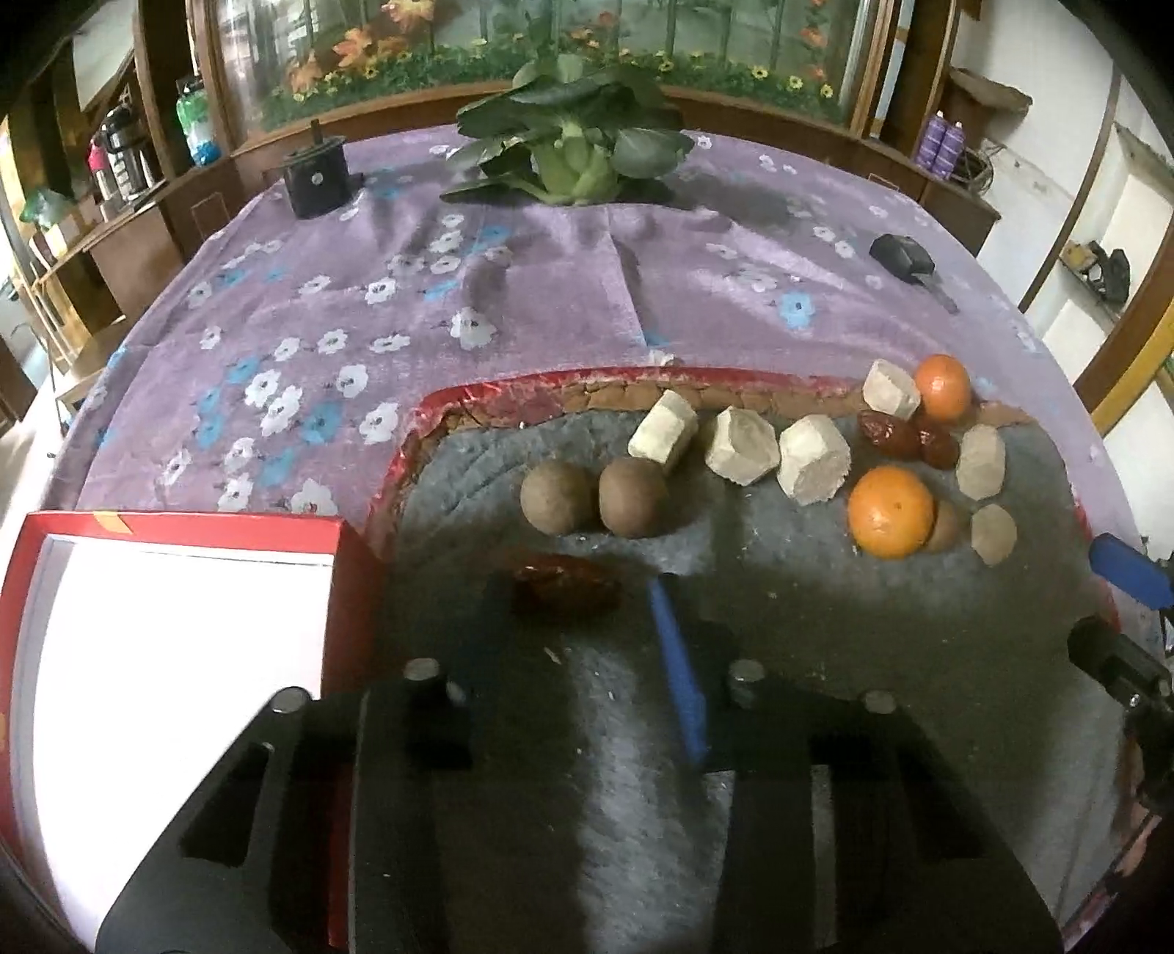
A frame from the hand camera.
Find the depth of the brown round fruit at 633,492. The camera is 13.1 cm from the brown round fruit at 633,492.
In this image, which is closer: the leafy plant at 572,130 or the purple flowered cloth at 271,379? Going with the purple flowered cloth.
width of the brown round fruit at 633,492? Somewhere near 2.0 cm.
